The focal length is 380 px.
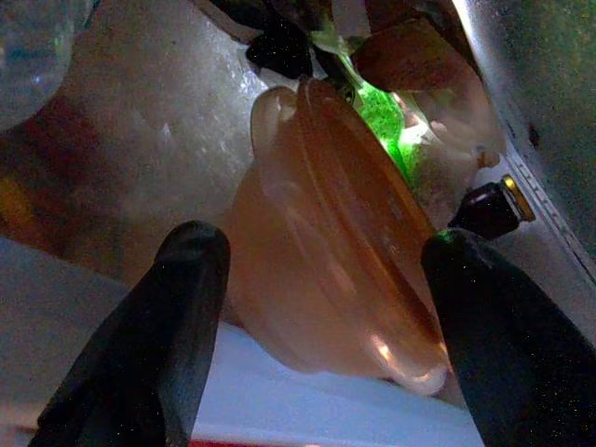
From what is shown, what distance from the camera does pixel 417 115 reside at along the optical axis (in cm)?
39.3

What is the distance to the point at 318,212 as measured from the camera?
0.367 feet

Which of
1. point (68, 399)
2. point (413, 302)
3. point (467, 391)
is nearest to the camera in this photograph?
point (68, 399)

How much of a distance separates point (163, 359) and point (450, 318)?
6.1cm

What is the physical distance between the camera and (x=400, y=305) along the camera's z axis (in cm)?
10.6

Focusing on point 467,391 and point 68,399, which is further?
point 467,391

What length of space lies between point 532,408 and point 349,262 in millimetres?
58

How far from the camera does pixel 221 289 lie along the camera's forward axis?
0.09 m

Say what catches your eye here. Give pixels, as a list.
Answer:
- orange-brown lidded tub (326,280)

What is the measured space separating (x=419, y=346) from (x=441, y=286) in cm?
2.5

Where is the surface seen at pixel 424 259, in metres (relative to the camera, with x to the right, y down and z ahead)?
(0.033, 0.010, 0.101)

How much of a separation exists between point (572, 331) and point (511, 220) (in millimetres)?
452

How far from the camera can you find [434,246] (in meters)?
0.10

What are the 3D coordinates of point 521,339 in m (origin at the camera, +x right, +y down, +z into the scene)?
(0.037, 0.020, 0.062)

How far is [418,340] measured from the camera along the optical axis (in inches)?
4.12

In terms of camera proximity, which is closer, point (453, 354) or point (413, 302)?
point (453, 354)

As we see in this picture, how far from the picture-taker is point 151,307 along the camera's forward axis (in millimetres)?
66

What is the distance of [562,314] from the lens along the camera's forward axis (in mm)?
66
